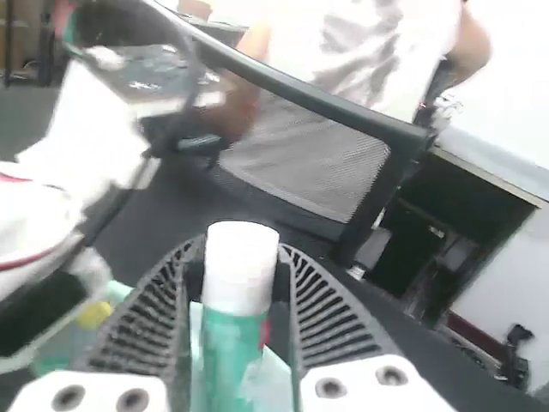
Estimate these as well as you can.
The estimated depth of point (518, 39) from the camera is 159.8 centimetres.
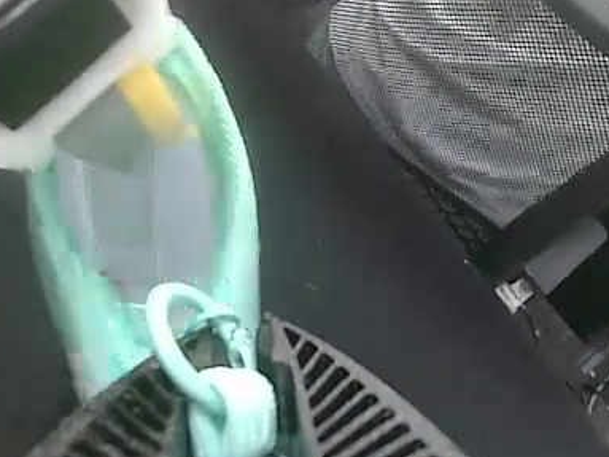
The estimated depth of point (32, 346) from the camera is 34.1 centimetres.
